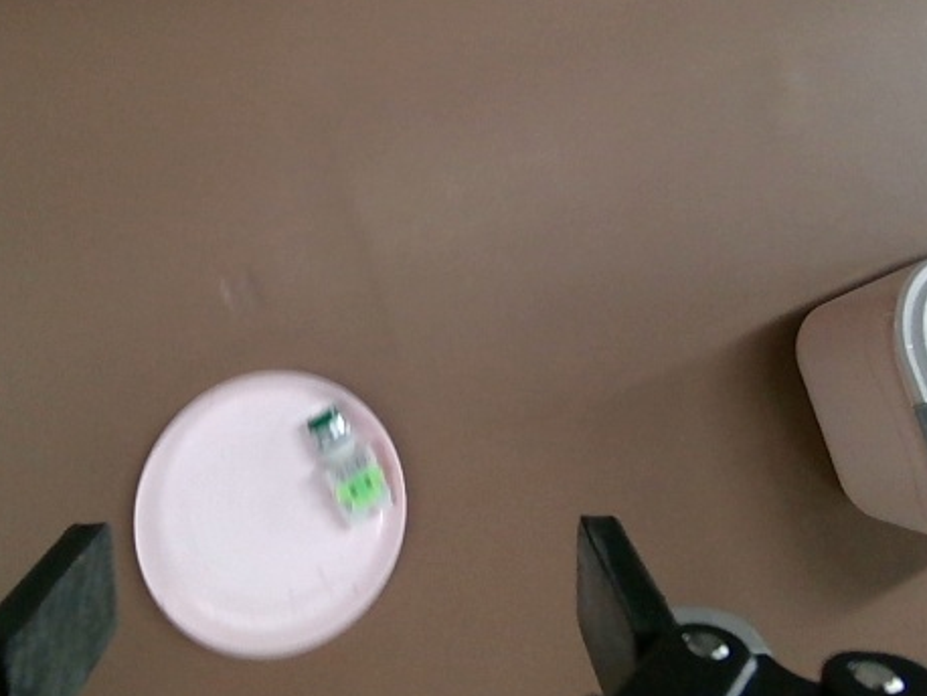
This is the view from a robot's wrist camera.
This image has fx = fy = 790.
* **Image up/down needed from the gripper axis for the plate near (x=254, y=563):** Down
